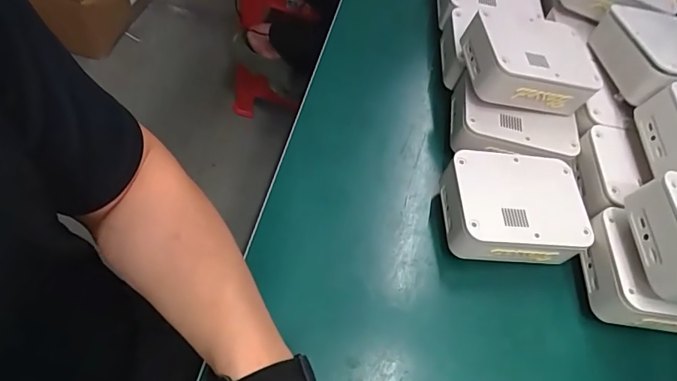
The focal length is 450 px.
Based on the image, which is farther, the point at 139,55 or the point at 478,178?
the point at 139,55

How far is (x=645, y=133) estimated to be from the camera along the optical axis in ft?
1.44

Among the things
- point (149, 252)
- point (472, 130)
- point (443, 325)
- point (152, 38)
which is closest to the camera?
point (149, 252)

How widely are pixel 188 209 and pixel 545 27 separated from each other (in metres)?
0.43

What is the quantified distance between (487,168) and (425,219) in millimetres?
81

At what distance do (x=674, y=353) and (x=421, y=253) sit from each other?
23.9cm

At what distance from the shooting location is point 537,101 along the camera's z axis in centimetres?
46.1

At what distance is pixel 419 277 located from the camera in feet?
1.44

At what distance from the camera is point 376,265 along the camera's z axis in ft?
1.45

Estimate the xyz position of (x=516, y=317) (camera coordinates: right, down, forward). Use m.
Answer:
(0.169, 0.121, 0.432)

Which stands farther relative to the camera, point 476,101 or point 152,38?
point 152,38

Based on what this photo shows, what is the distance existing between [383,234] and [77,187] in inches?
10.82

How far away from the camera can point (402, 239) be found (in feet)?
1.51

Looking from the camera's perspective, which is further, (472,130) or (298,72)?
(298,72)

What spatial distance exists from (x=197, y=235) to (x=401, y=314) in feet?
0.66

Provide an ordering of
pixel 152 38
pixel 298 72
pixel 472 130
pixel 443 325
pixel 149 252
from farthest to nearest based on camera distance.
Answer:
pixel 152 38 > pixel 298 72 > pixel 472 130 > pixel 443 325 > pixel 149 252

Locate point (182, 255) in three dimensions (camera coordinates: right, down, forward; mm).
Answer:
(-116, 48, 339)

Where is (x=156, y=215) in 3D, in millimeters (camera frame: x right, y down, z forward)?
(-140, 19, 350)

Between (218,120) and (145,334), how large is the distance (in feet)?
3.91

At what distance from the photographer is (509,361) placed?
410mm

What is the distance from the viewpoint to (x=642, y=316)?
0.39 m

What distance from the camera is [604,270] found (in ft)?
1.34

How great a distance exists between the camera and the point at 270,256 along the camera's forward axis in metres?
0.46
